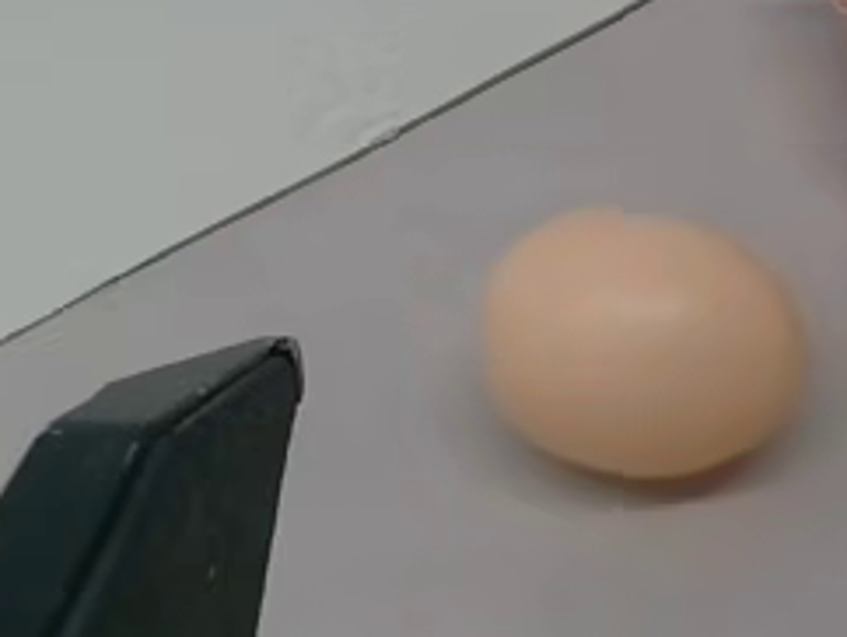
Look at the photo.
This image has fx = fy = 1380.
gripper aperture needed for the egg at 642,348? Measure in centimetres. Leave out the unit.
5
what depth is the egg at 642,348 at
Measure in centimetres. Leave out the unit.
19
